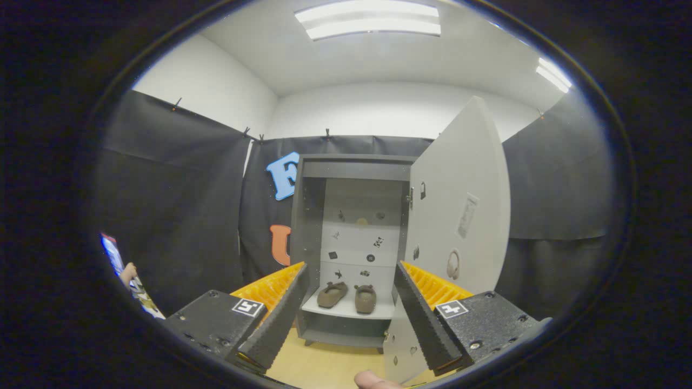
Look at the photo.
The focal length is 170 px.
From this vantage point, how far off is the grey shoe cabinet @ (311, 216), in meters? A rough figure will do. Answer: 0.63 m
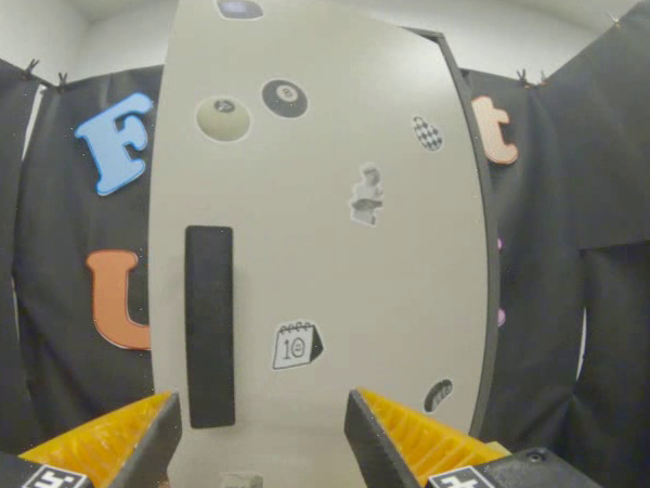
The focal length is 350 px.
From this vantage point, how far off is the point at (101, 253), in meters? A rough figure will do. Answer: 0.78 m
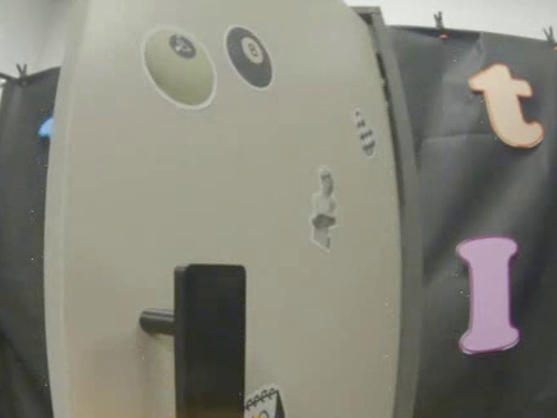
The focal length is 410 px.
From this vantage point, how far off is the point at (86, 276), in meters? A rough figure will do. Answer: 0.14 m
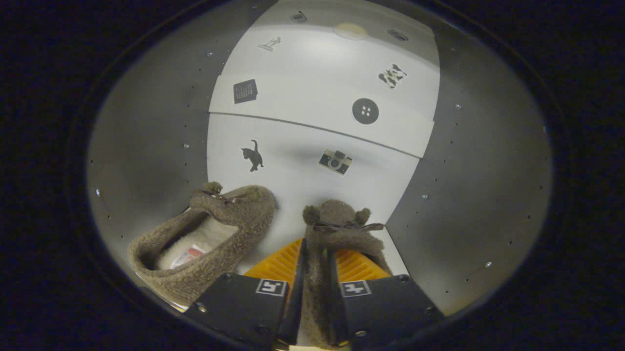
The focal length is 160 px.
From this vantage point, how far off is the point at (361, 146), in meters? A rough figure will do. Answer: 0.21 m
